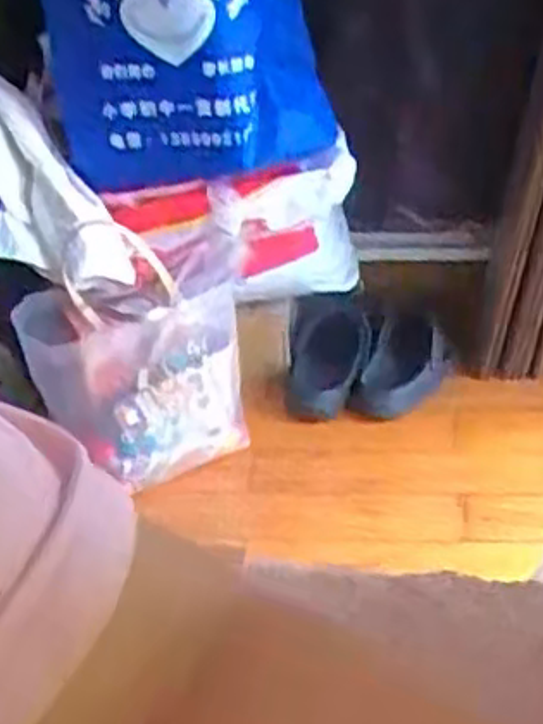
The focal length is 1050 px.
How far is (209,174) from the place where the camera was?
4.321 ft

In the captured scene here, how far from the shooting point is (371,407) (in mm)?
1588

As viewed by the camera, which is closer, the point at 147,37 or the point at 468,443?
the point at 147,37

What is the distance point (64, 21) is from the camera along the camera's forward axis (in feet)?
4.34

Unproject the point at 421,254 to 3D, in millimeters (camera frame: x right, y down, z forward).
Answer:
(236, -167, 1662)

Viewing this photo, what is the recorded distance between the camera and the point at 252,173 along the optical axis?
4.342 ft

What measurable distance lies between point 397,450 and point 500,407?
176mm

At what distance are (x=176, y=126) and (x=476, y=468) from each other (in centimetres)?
61.6

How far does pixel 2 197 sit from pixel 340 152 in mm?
416

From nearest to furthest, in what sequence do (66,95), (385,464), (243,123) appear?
1. (243,123)
2. (66,95)
3. (385,464)

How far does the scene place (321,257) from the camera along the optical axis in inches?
60.26

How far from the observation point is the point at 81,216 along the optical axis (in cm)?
131.6

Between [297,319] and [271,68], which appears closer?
[271,68]

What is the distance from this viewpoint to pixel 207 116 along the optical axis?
1276 mm

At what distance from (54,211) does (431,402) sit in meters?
0.60

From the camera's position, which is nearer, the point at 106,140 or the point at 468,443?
the point at 106,140

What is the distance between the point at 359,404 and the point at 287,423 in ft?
0.38

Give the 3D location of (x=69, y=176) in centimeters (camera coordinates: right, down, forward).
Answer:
(-24.6, -22.6, 136.3)

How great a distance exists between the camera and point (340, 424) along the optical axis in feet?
5.08

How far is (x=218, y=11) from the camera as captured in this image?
1.25 metres

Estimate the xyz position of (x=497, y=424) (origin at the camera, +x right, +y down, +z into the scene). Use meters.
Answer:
(0.336, 0.093, 1.542)

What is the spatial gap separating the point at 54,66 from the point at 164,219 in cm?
22.9

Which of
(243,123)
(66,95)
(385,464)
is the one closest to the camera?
(243,123)
